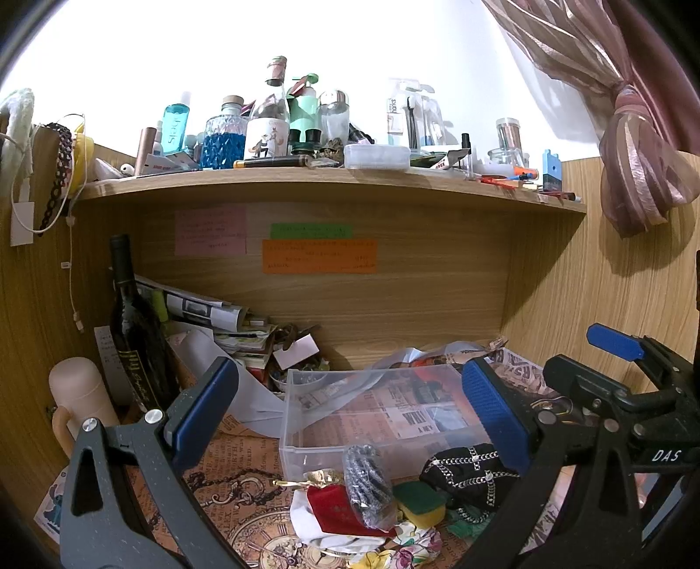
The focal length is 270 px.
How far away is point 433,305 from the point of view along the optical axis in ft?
1.73

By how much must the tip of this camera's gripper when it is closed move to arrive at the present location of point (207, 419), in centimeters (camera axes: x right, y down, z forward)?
(-4.9, 1.2, -5.6)

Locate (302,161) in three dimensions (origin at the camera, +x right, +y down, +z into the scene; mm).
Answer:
(-45, -115, 233)

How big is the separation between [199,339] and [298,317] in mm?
199

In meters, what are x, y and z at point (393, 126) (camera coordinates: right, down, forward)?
(0.075, -0.270, 0.404)

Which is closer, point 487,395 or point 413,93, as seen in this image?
point 487,395

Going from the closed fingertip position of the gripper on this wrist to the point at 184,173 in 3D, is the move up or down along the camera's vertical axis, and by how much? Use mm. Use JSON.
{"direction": "up", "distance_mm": 144}

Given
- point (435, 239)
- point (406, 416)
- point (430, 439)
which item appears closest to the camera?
point (430, 439)

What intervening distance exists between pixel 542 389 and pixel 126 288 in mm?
684

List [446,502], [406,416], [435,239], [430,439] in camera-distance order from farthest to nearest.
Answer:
[435,239] → [406,416] → [430,439] → [446,502]

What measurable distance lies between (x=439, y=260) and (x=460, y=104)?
13.99 inches

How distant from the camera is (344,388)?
1.364ft

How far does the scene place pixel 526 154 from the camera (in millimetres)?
442

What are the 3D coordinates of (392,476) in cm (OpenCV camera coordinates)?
(4.9, 22.4, 25.0)

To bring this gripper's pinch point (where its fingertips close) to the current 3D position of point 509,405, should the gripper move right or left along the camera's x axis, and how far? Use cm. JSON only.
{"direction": "right", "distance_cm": 5.3}

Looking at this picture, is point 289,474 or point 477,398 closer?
point 477,398

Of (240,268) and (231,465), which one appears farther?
(240,268)

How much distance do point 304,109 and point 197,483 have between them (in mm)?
527

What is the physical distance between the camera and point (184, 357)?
297 millimetres

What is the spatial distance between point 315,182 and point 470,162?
18.4 centimetres

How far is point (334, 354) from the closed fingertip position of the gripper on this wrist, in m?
0.40

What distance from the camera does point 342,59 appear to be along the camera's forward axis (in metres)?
0.41

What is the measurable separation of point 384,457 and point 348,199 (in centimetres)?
36.5

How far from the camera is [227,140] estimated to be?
256 millimetres

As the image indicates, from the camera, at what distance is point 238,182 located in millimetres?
230

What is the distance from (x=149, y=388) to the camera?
0.24 m

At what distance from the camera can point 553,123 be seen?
364mm
